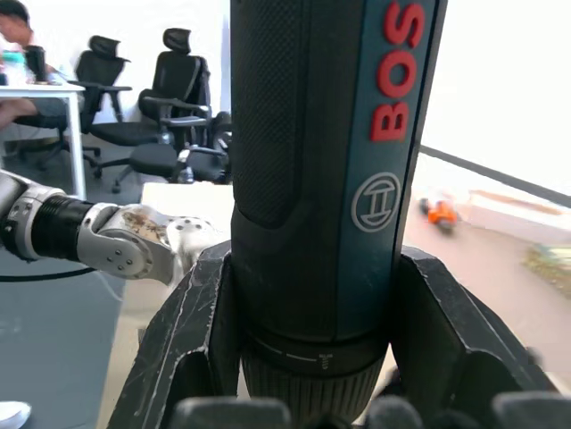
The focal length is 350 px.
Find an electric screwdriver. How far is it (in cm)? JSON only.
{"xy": [332, 73], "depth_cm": 5.3}
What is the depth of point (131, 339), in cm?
29.9
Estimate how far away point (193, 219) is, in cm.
31.5
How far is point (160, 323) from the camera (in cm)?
6.2
